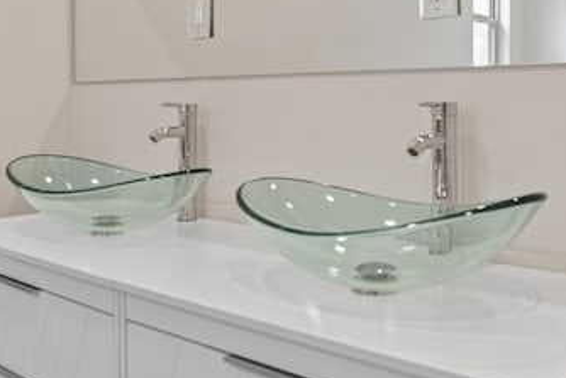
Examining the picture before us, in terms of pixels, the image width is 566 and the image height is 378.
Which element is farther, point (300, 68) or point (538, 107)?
point (300, 68)

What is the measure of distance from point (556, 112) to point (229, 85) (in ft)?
2.76

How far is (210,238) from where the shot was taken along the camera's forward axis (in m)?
1.54

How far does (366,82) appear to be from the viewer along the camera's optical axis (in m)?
1.43

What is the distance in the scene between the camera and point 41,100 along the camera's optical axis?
7.07 ft

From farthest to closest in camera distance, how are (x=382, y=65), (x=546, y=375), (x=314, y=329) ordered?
1. (x=382, y=65)
2. (x=314, y=329)
3. (x=546, y=375)

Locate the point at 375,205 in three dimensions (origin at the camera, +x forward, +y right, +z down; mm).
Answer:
(1332, 181, 32)

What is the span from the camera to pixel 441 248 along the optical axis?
0.99m

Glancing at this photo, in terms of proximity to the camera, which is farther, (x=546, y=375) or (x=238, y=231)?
(x=238, y=231)

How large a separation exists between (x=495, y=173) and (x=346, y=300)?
1.36 ft

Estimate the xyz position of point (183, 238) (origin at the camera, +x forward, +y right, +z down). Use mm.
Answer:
(1546, -218, 106)

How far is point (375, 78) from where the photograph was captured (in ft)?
4.63

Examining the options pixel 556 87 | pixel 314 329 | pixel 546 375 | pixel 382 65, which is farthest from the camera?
pixel 382 65

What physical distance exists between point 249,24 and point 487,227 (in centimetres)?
92

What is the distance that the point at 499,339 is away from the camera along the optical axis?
855 millimetres

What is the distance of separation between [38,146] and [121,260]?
98 cm

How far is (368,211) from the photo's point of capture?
4.40ft

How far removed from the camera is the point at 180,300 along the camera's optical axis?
3.50 feet

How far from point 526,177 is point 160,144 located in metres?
1.07

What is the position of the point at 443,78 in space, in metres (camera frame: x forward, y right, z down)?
(1.30, 0.31, -0.21)

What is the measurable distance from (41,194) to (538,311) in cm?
107

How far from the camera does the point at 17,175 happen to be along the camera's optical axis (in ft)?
6.35
